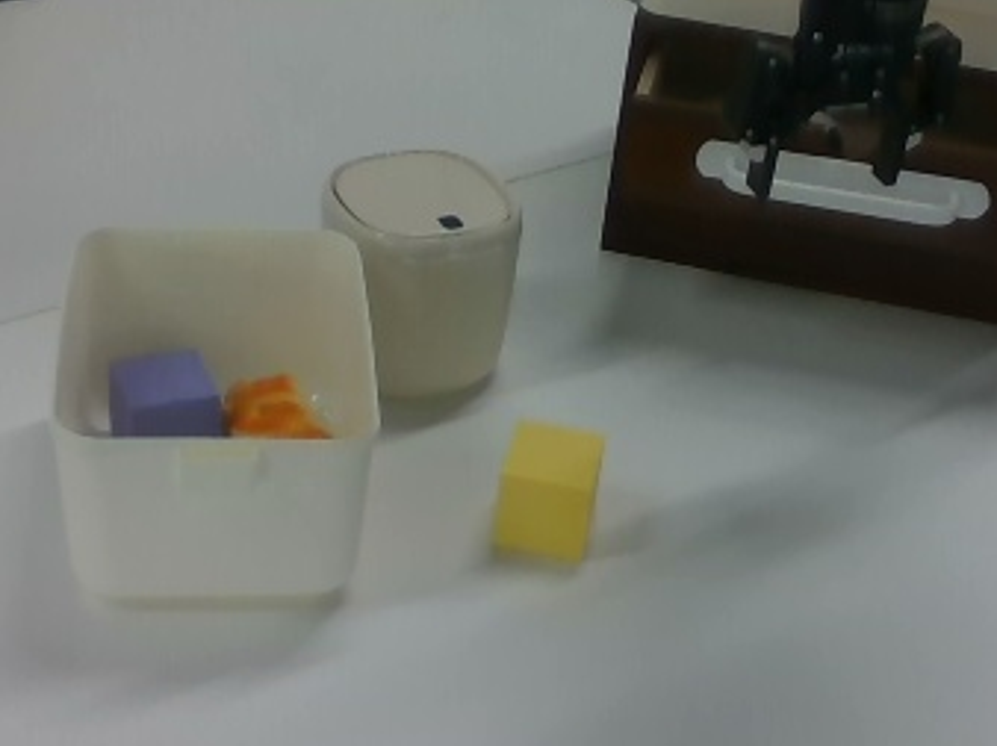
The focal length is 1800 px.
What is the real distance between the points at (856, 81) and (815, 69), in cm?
3.2
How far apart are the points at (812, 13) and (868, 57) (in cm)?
5.0
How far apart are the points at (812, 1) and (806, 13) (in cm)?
1.0
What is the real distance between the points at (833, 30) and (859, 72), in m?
0.05
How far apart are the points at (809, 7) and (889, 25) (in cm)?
4.9
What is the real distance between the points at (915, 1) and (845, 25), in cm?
4.3
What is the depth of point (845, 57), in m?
1.09
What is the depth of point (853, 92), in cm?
110.9
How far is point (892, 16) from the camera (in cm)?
105.3
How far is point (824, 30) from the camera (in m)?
1.07
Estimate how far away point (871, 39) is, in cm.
106.0
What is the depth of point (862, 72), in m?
1.10
